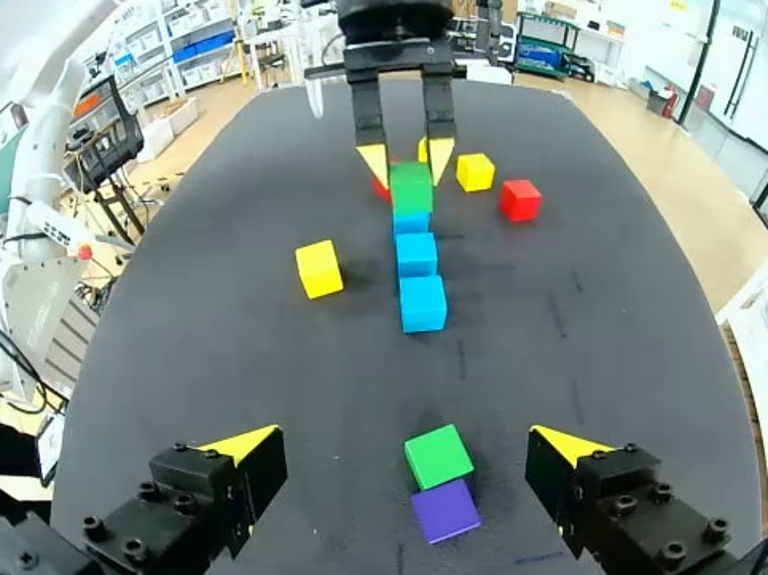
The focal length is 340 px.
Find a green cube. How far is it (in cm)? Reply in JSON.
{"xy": [437, 456], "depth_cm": 17.4}
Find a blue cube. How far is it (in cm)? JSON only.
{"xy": [424, 300], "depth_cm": 23.2}
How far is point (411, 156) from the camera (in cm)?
38.9
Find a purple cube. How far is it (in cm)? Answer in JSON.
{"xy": [445, 508], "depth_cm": 15.7}
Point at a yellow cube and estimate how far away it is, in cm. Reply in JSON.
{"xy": [317, 260], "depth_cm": 24.9}
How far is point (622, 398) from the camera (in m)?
0.221
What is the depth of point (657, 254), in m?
0.312
